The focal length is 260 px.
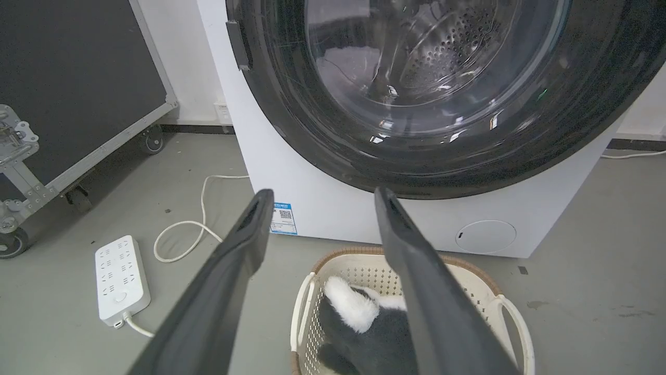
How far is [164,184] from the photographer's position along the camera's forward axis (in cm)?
90.6

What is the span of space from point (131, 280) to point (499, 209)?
800mm

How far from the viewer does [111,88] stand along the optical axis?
0.82 m

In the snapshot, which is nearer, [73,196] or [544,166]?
[544,166]

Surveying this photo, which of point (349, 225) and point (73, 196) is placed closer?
point (349, 225)

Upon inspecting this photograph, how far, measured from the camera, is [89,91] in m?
0.75

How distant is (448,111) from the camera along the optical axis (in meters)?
0.40

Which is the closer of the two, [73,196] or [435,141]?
[435,141]

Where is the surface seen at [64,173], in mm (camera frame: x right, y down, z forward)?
(-757, -23, 693)

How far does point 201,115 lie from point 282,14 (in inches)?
37.80

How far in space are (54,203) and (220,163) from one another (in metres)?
0.60

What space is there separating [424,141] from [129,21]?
42.78 inches

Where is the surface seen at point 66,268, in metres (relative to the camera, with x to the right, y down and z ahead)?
(-0.703, 0.233, 0.644)

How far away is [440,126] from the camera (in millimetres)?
400

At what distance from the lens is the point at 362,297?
1.304 ft

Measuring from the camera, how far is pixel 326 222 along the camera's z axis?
0.58m

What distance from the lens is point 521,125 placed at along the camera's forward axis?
32.7cm
